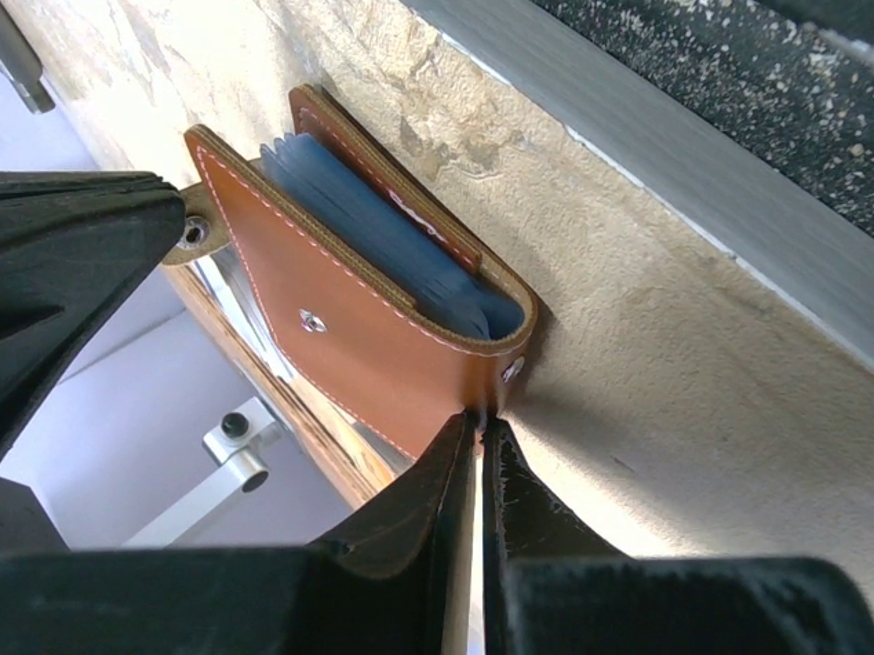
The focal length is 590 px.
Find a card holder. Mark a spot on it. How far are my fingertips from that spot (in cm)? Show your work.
Where the fingertips would meet: at (481, 426), depth ≈ 14.8 cm
Card holder: at (400, 371), depth ≈ 14.0 cm
Forward = object depth - fingertip depth = 14.0 - 14.8 = -0.8 cm
Right of the fingertips ≈ -1.9 cm
Down from the fingertips ≈ -1.4 cm
Total distance = √(forward² + right² + down²) = √((-0.8)² + (-1.9)² + (-1.4)²) = 2.5 cm
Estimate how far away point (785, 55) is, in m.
0.070
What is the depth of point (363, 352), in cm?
14.7
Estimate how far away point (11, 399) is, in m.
0.131
